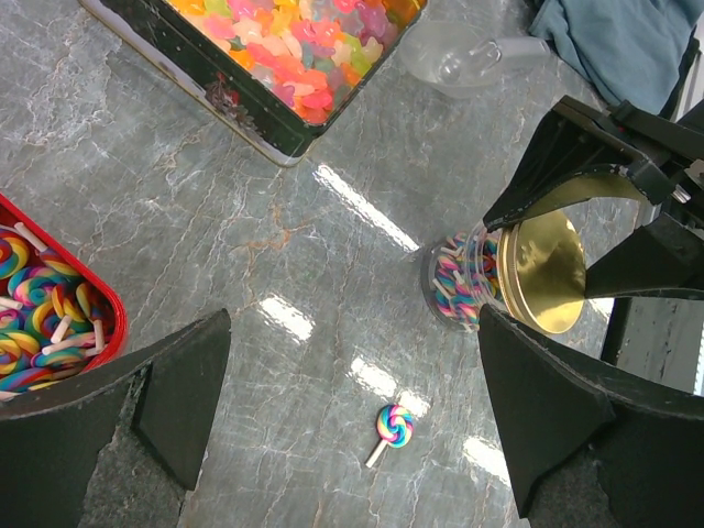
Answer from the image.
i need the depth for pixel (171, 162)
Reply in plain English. The image puts pixel (171, 162) at a depth of 26.4 cm.
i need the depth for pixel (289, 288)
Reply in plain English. The image puts pixel (289, 288) at a depth of 28.1 cm.
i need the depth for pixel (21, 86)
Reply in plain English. The image puts pixel (21, 86) at a depth of 23.7 cm.
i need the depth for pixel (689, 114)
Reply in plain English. The image puts pixel (689, 114) at a depth of 20.7 cm.
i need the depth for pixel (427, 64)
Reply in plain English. The image puts pixel (427, 64) at a depth of 38.4 cm.
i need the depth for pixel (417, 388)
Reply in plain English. The image puts pixel (417, 388) at a depth of 30.6 cm.
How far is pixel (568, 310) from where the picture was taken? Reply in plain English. Along the camera's viewing axis, pixel (568, 310) is 27.2 cm out.
